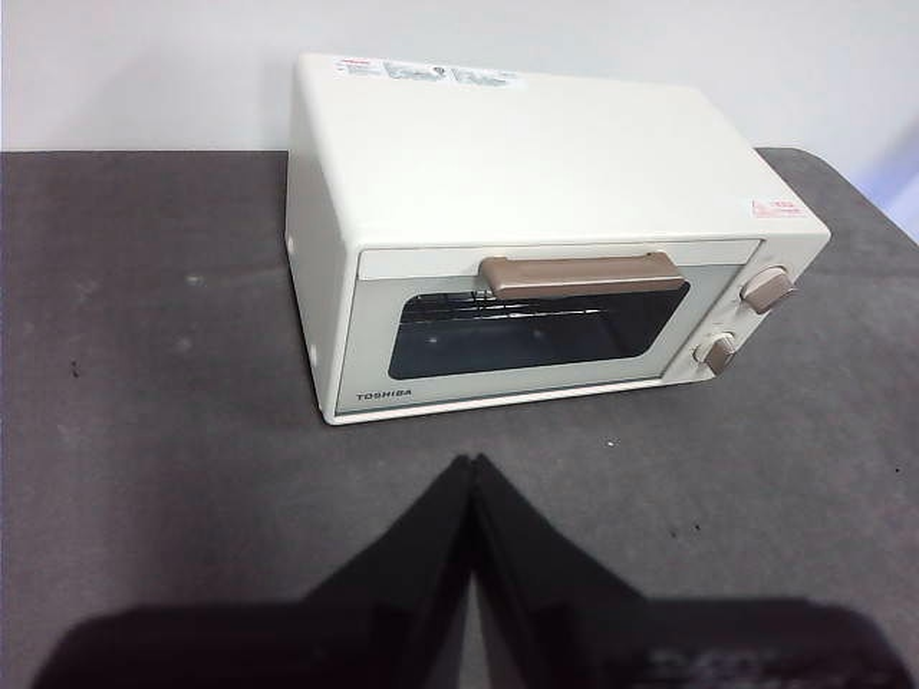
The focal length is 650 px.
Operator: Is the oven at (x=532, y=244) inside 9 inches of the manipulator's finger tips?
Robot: No.
